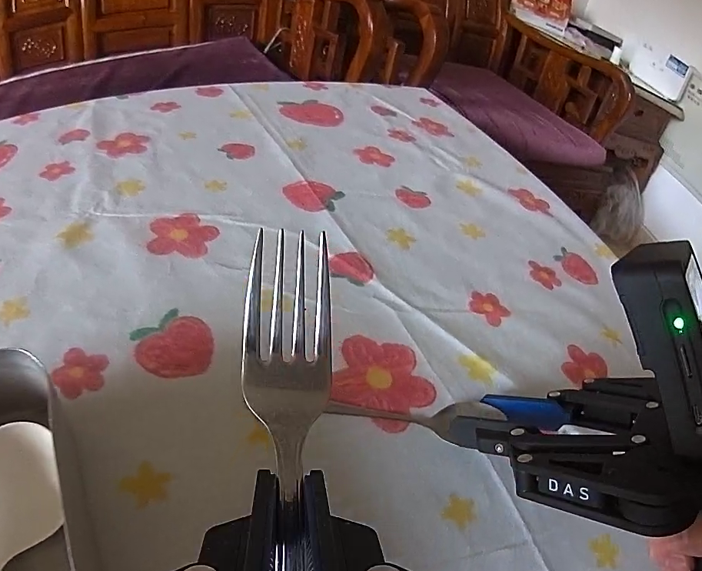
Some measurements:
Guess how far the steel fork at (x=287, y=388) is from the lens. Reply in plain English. The estimated depth of the steel fork at (x=287, y=388) from the camera is 14.6 cm.
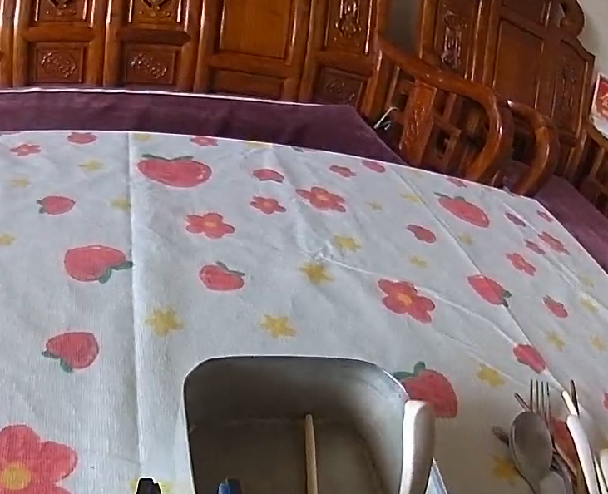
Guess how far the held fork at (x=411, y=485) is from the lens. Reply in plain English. The estimated depth of the held fork at (x=411, y=485) from the camera is 16.4 cm.
